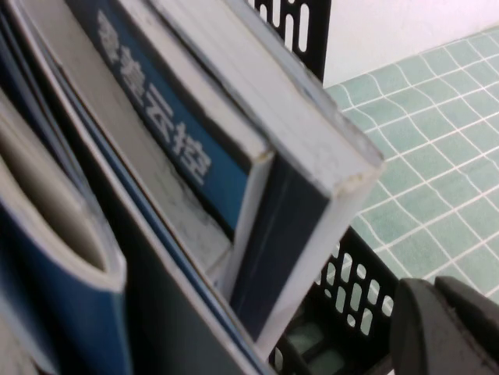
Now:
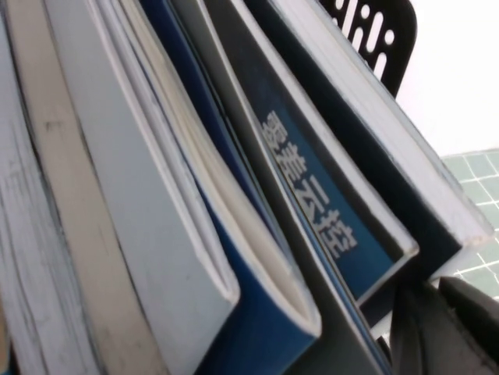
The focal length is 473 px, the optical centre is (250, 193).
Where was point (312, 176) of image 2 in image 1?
[151, 84]
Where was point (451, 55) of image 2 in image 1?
out of view
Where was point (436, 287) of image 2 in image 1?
on the gripper
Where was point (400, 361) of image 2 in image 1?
on the gripper
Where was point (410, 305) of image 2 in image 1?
on the gripper
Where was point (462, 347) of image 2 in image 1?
on the gripper
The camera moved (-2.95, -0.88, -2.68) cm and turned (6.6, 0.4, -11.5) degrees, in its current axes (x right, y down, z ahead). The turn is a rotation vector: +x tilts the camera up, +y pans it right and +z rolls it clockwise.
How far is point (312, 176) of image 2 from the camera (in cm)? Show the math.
Same point in image 1: (151, 84)
Lens distortion: small
Without the rotation = (151, 84) rotated by (-6.6, -0.4, 11.5) degrees = (168, 122)
Disparity in x = 168 - 312 = -144 px
Pixels from centre = 168 - 250 = -82 px
Depth = (focal length * move right - pixels from centre * move ahead) / disparity = (473 * (-2.95) - (-82) * (-2.68)) / (-144) = (-1395.35 - 219.76) / (-144) = -1615.11 / (-144) = 11.2 cm
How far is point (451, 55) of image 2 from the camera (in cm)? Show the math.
Same point in image 1: out of view, so can't triangulate
Estimated depth: about 55.3 cm
